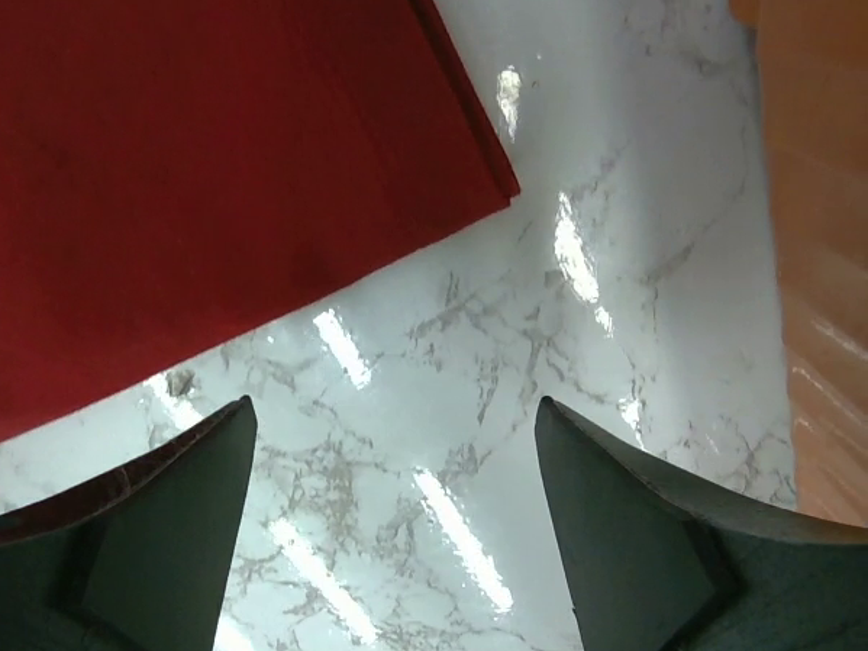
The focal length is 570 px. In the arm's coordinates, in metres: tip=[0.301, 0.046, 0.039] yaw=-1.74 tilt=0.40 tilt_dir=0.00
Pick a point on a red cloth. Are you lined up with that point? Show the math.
Red cloth: pixel (177, 164)
Spot straight below the gripper: (401, 359)
Error right in the image ≈ -0.059 m
Error up in the image ≈ 0.059 m
Image right, in the arm's axes = (cos(yaw), sin(yaw)) = (cos(-1.74), sin(-1.74)) = (-0.168, -0.986)
Image up, in the arm's axes = (-sin(yaw), cos(yaw)) = (0.986, -0.168)
Move = error right × image right + error up × image up = -0.059 × (-0.168, -0.986) + 0.059 × (0.986, -0.168) = (0.068, 0.048) m
Goal = tip + move = (0.301, 0.046) + (0.068, 0.048) = (0.369, 0.094) m
Distance to move = √(0.068² + 0.048²) = 0.083 m
Lined up (within 0.02 m)? 0.083 ≥ 0.02, so no
